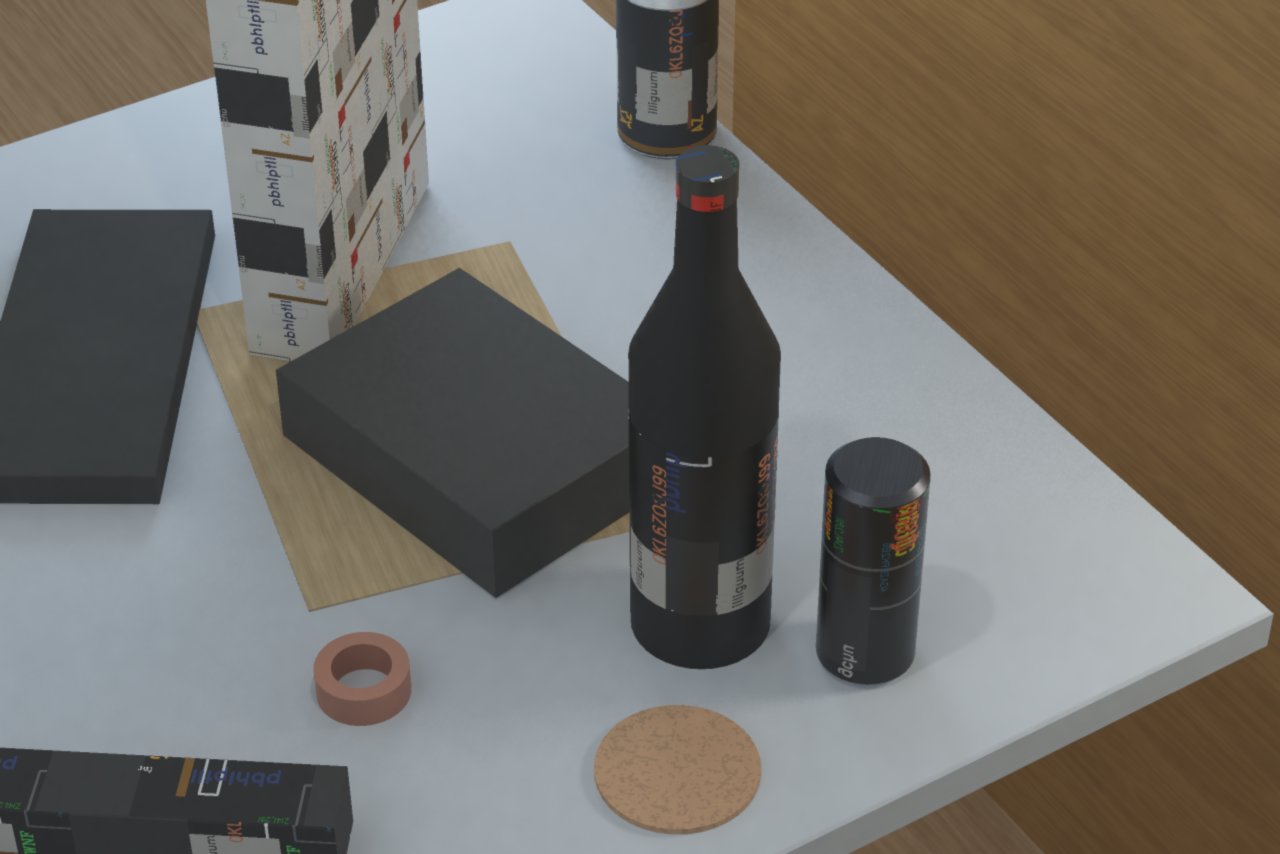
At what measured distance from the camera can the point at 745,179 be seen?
1.813 m

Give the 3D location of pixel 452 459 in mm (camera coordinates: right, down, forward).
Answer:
(-103, 18, 1527)

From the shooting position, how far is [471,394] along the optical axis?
1.569m

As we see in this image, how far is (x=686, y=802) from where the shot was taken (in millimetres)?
1403

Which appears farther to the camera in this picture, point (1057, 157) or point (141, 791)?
point (1057, 157)

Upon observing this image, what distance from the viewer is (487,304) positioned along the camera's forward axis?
1630 millimetres

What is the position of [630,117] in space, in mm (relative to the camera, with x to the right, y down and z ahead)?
(-6, -202, 1817)

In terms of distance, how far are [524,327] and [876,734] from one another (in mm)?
335

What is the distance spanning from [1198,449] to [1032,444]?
24.9 cm

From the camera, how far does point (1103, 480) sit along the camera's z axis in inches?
62.63

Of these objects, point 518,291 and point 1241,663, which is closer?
point 518,291

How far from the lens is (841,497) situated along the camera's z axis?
138.8 centimetres

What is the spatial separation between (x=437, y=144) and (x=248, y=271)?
252mm

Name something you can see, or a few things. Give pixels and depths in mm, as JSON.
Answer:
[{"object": "box", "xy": [467, 428], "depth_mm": 1547}, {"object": "bottle", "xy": [703, 438], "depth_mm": 1372}]

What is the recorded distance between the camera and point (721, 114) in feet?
9.768

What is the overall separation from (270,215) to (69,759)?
0.370 metres

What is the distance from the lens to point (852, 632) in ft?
4.729

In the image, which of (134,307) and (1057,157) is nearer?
(134,307)
